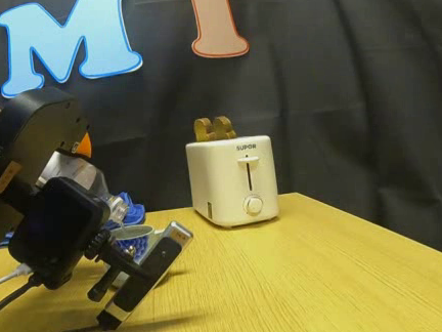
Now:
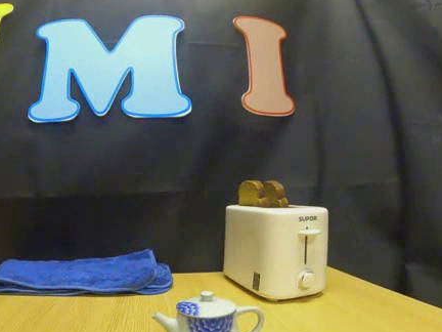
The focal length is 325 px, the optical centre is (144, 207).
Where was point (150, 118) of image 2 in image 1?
[107, 76]
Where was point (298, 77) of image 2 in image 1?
[249, 19]
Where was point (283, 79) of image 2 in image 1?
[233, 22]
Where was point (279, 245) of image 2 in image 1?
[222, 174]
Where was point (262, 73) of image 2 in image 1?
[210, 20]
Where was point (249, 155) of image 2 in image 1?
[206, 96]
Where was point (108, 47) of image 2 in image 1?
[61, 22]
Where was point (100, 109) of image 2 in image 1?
[62, 76]
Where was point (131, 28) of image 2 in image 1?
[79, 1]
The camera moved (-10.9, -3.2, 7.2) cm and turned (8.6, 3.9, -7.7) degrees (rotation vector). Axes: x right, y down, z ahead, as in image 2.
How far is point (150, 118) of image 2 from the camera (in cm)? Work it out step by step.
In image 1: (107, 76)
Lens distortion: too large to triangulate
Depth by eye ~ 67.0 cm
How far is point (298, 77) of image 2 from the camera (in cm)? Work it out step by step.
In image 1: (249, 19)
Lens distortion: too large to triangulate
Depth by eye ~ 71.0 cm
